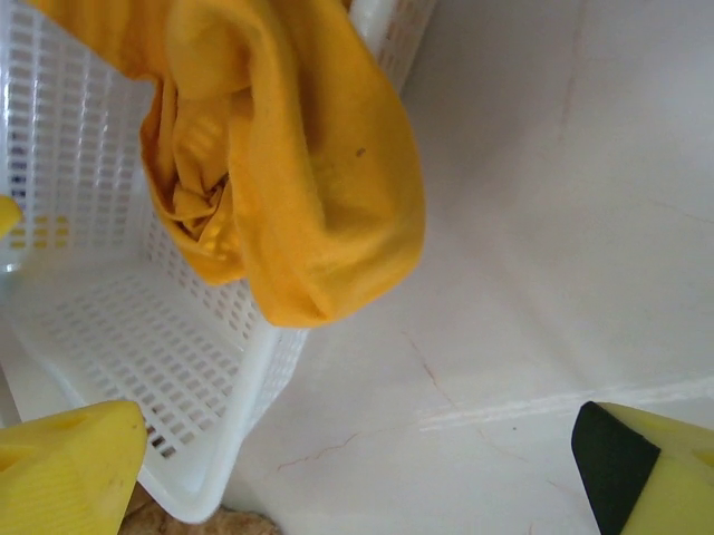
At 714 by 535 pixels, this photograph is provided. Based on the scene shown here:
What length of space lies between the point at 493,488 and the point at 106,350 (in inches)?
10.78

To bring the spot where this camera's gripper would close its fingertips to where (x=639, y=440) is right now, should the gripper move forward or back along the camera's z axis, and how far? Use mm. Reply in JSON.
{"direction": "back", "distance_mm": 20}

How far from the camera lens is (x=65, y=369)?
0.291 meters

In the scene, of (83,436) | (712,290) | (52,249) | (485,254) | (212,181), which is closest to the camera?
(83,436)

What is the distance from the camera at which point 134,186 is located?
14.02 inches

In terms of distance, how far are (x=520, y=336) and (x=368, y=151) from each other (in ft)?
0.450

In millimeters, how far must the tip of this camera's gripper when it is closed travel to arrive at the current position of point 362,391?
204

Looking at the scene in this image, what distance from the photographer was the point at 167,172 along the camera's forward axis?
292mm

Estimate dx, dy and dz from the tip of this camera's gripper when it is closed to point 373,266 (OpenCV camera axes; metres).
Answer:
(0.005, -0.034, 0.065)

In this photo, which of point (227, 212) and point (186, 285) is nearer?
point (227, 212)

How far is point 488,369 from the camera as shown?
242mm

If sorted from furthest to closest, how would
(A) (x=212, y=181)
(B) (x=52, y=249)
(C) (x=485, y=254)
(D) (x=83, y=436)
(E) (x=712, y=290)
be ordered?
(B) (x=52, y=249) > (A) (x=212, y=181) > (C) (x=485, y=254) > (E) (x=712, y=290) > (D) (x=83, y=436)

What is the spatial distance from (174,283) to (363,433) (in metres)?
0.198

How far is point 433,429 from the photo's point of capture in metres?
0.268

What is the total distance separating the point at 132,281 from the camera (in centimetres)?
36.6

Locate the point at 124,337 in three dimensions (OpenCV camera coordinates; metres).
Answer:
(-0.171, 0.052, 0.322)

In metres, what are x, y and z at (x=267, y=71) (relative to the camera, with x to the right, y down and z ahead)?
(-0.030, -0.067, 0.149)

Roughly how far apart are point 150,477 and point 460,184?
0.243 m

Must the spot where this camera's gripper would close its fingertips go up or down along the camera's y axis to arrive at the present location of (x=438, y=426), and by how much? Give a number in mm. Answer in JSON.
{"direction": "down", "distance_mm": 63}

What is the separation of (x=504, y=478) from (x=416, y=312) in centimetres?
10.7

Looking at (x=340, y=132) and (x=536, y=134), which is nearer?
(x=340, y=132)

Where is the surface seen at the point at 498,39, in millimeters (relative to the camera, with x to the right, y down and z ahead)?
(69, -109, 208)

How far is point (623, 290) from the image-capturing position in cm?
20.0

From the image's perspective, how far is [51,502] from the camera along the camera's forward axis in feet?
0.222

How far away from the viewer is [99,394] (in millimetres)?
281

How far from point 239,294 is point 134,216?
133 mm

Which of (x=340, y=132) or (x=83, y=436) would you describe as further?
(x=340, y=132)
